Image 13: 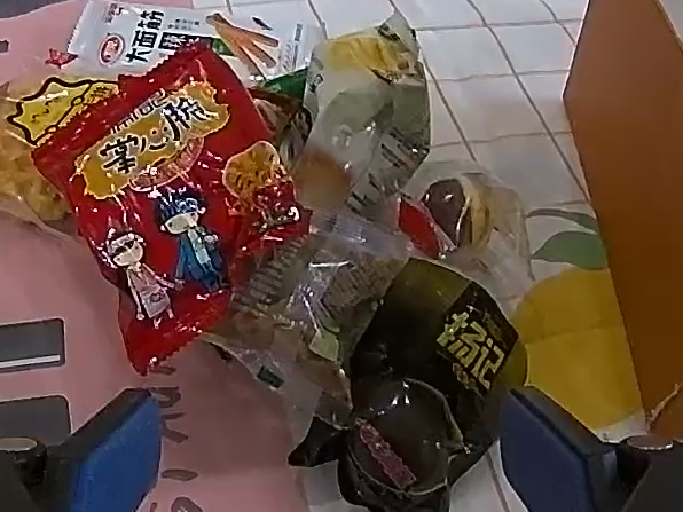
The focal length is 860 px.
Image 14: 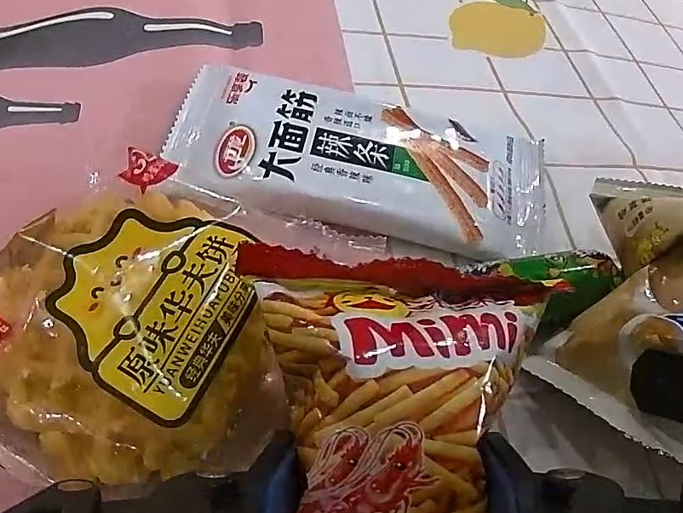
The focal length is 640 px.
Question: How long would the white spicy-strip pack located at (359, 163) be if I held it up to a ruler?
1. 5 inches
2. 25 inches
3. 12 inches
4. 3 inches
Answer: 1

